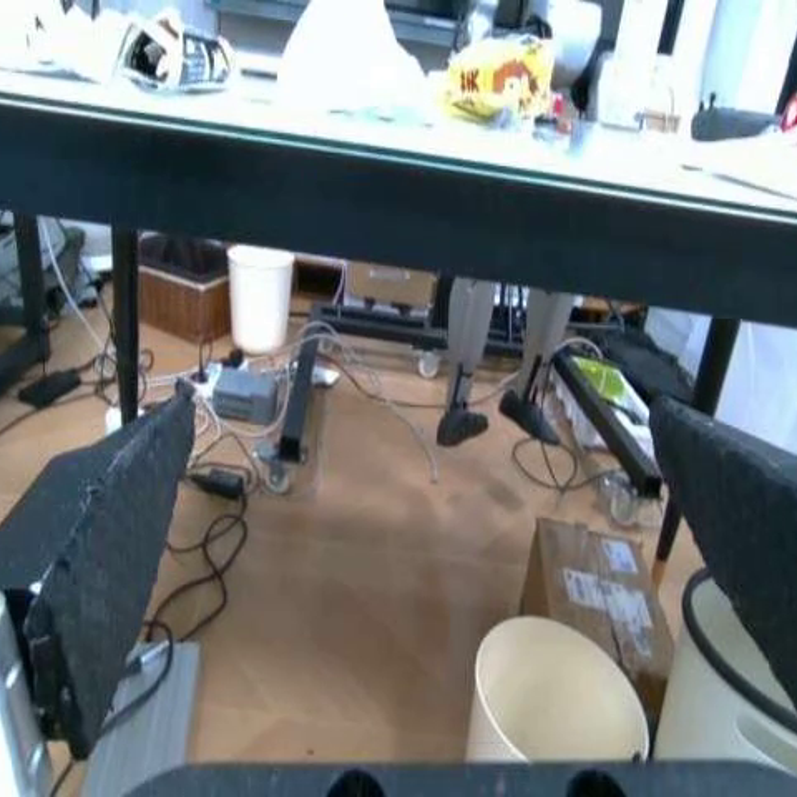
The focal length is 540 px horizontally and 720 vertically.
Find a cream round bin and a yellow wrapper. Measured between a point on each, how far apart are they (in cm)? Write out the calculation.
Cream round bin: at (553, 698), depth: about 82.4 cm
Yellow wrapper: at (497, 75), depth: about 46.2 cm
Gap across the image: about 57.8 cm
Depth gap = 82.4 - 46.2 = 36.2 cm
Straight-line distance = sqrt(gap across the image^2 + depth gap^2) = sqrt(57.8^2 + 36.2^2) = 68.2 cm
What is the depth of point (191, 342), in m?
2.046
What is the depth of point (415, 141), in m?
0.280
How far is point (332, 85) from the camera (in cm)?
35.0
